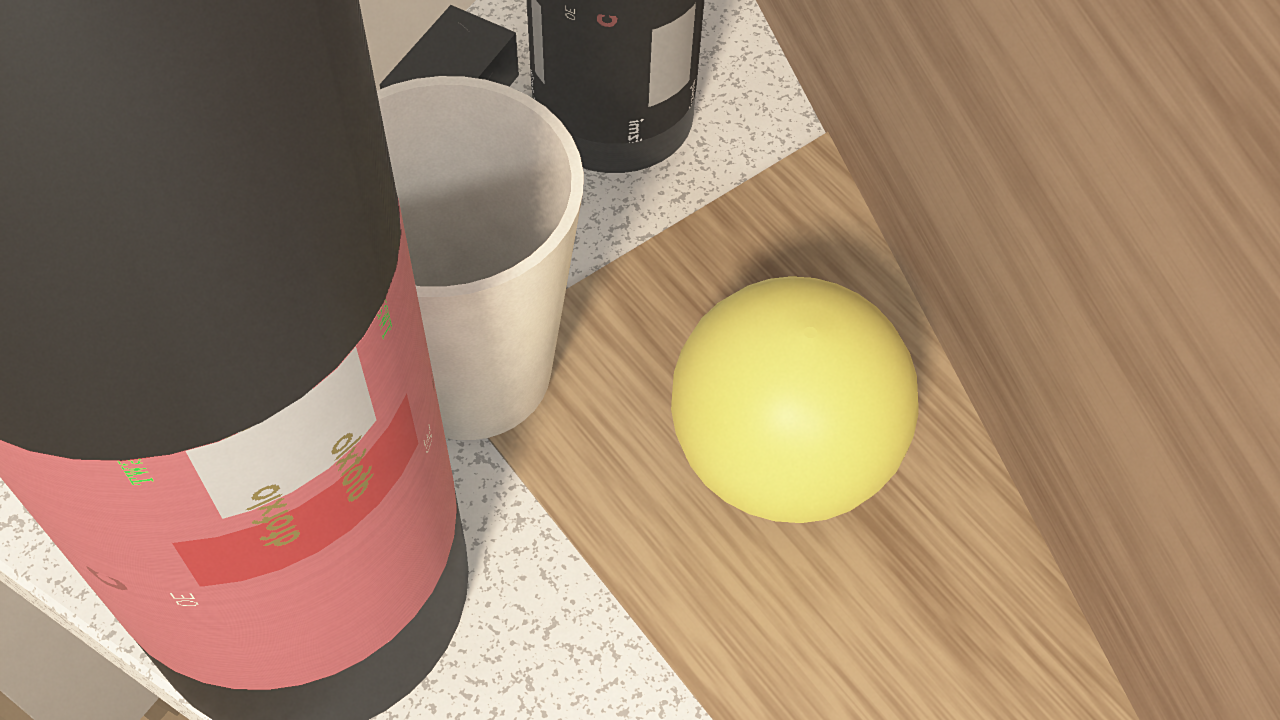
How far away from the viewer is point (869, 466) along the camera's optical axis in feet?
1.126

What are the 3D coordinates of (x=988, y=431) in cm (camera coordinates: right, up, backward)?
(10.4, -2.1, -40.1)

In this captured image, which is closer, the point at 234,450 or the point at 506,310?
the point at 234,450

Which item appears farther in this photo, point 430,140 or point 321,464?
point 430,140

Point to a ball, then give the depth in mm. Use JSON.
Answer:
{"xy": [795, 399], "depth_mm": 334}

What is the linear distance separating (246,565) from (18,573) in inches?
5.87

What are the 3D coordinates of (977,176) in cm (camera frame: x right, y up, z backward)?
(9.2, 5.0, -36.6)

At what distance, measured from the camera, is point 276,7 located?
0.553 feet

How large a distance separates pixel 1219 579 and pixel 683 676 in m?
0.136

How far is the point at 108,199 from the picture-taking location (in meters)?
0.168

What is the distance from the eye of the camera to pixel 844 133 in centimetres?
44.9

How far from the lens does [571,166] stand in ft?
1.104

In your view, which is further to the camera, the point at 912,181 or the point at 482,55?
the point at 482,55

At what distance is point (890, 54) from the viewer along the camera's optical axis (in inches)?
15.71

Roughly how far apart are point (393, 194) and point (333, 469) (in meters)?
0.053

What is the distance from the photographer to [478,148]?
1.201 ft

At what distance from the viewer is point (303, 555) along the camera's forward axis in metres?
0.266

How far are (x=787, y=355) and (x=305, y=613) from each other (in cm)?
13.1
